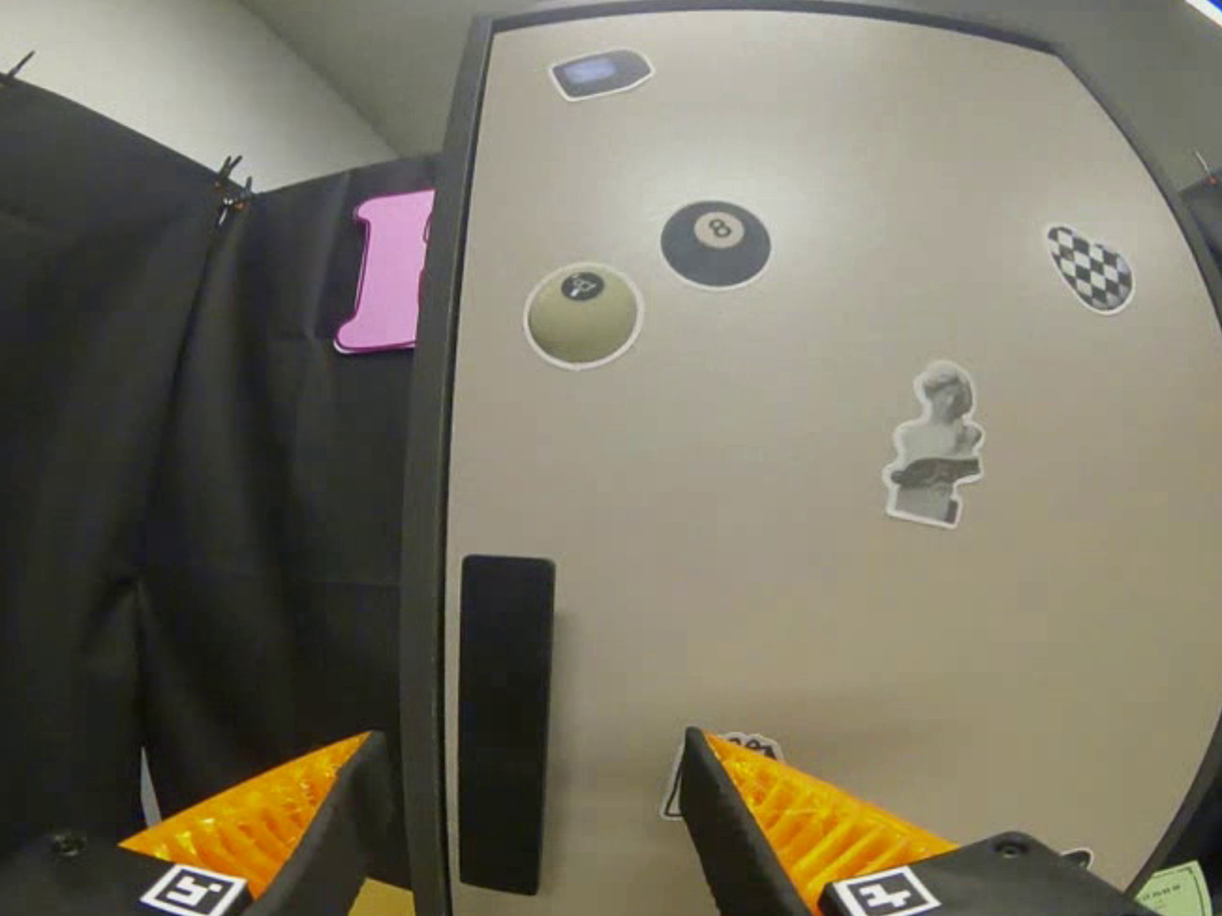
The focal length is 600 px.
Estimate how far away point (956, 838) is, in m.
0.153
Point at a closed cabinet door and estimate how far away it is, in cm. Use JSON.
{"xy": [838, 590], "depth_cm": 18.5}
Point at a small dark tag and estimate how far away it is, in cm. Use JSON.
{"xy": [601, 76], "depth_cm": 23.7}
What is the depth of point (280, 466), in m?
0.872
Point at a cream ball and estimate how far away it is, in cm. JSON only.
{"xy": [582, 316], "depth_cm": 22.4}
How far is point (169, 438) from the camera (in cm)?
91.6
